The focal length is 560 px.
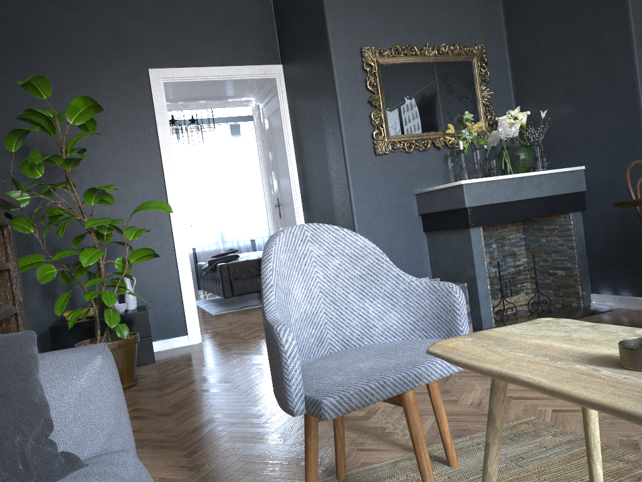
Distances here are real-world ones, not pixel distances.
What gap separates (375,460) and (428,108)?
291cm

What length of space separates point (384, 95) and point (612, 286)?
6.69 feet

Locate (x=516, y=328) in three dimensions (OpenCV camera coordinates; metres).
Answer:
(0.37, 0.15, 1.05)

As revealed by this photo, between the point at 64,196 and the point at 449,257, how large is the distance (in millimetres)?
2958

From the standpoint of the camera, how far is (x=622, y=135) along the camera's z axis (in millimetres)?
3514

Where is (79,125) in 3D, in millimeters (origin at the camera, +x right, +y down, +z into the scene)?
(-1554, -803, 3584)

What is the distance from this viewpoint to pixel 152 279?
14.9 feet

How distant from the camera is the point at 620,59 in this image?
3443mm

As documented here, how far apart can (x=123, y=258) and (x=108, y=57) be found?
6.22 ft

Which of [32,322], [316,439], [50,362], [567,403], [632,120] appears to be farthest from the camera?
[32,322]

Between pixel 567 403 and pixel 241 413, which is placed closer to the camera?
pixel 567 403

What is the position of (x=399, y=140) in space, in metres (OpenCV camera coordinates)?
(0.56, -0.79, 3.99)

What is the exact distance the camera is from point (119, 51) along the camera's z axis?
4.47m

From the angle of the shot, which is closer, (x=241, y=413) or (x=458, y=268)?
(x=241, y=413)

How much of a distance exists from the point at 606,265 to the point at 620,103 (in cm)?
107

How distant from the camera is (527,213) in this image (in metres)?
3.69

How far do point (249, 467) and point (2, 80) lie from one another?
3.72m

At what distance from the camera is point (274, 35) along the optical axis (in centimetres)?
491

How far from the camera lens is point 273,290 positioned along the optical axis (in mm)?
1506

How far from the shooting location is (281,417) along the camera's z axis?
242 cm

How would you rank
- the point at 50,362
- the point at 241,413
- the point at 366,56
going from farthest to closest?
the point at 366,56 → the point at 241,413 → the point at 50,362

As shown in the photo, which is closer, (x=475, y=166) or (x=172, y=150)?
(x=475, y=166)

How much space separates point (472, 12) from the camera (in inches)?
168
